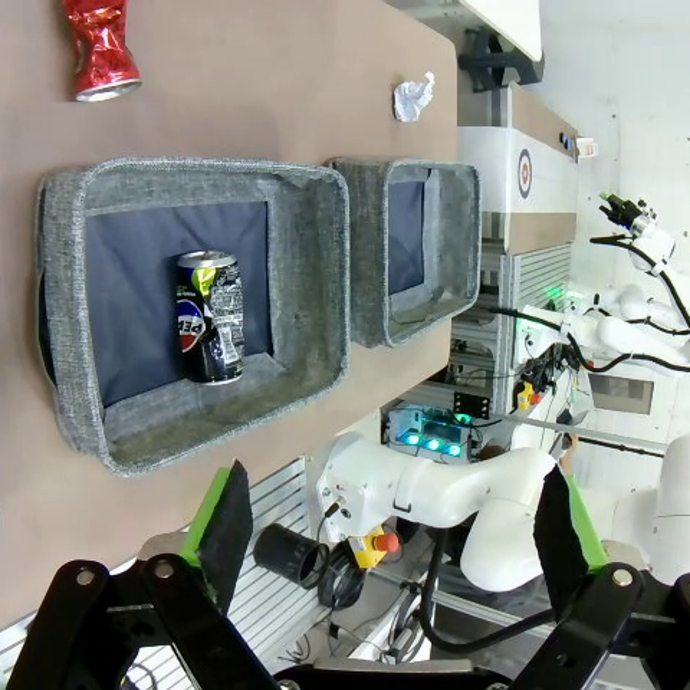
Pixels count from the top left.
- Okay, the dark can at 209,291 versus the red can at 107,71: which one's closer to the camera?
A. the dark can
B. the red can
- B. the red can
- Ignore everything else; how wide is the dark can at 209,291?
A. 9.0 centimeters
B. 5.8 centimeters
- B. 5.8 centimeters
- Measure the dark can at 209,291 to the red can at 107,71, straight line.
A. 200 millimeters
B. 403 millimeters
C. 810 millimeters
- A. 200 millimeters
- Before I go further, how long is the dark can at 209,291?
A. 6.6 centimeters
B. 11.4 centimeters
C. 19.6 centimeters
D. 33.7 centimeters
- B. 11.4 centimeters
